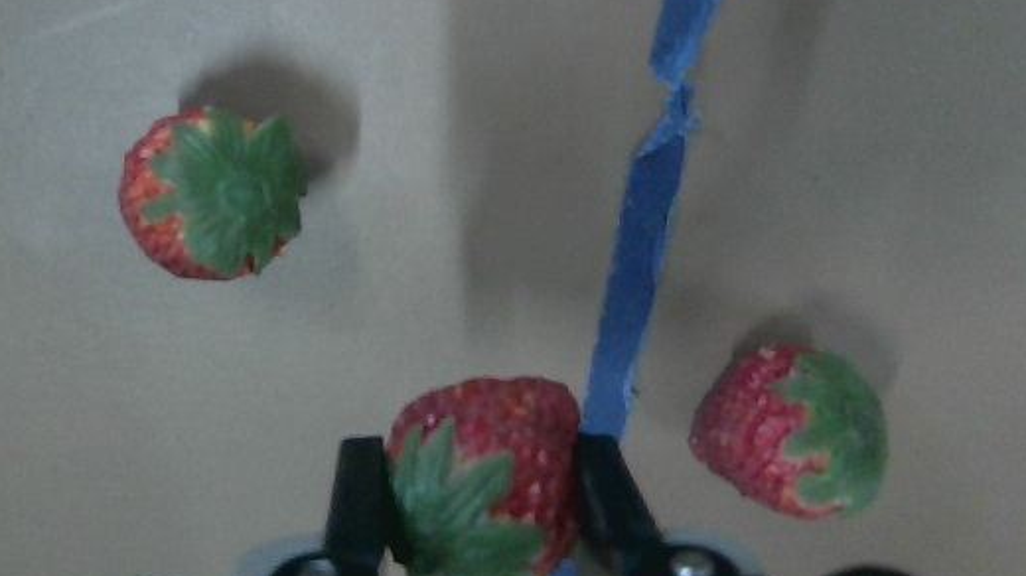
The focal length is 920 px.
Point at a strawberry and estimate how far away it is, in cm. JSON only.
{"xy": [214, 182], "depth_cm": 14.8}
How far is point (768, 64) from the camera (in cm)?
15.9
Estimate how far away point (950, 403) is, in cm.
18.7
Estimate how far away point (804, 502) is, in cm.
16.2
